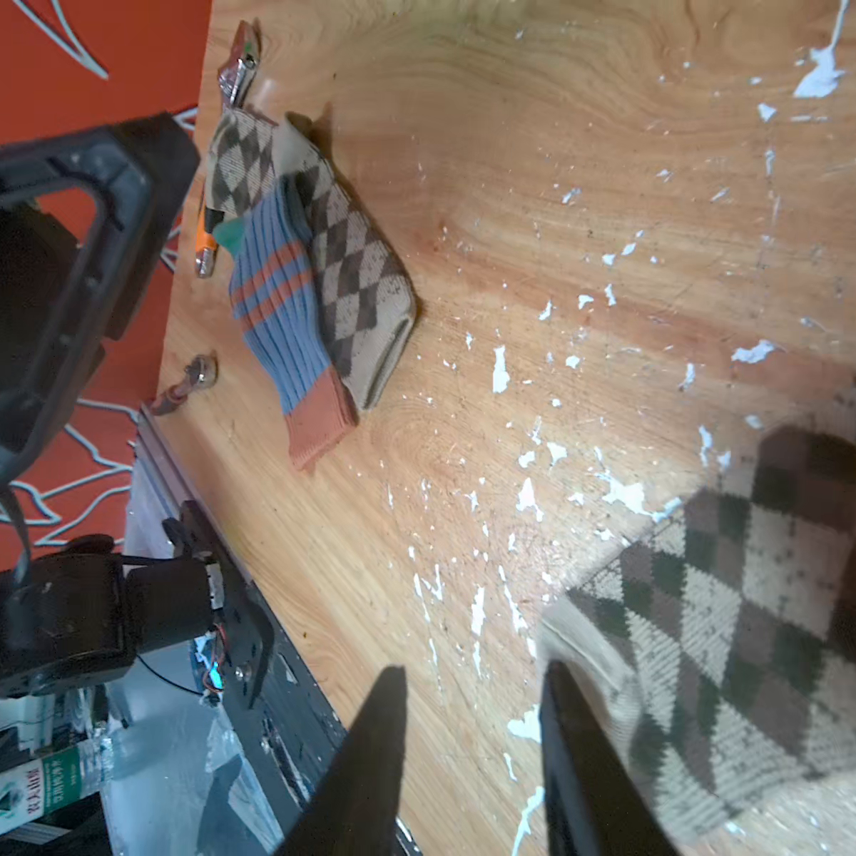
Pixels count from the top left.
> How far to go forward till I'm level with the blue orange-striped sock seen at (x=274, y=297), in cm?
26.7 cm
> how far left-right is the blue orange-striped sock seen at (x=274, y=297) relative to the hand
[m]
0.142 m to the left
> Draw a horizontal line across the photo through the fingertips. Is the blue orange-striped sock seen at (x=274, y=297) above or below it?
above
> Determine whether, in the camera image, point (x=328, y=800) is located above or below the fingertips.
below
